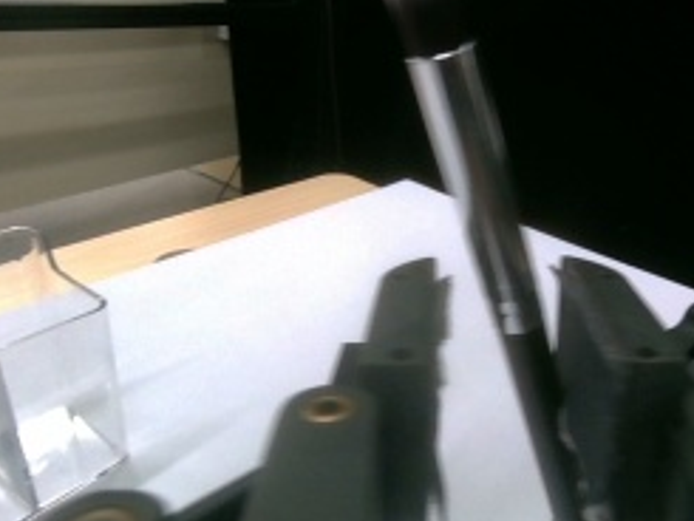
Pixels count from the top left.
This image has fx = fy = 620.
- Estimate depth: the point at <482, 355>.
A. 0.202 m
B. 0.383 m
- B
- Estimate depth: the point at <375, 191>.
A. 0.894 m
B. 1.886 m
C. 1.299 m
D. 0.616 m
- D
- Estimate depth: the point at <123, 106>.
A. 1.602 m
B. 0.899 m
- A
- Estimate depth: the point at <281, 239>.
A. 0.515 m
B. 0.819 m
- A
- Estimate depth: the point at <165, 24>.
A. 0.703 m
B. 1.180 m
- B
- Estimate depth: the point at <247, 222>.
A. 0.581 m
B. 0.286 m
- A
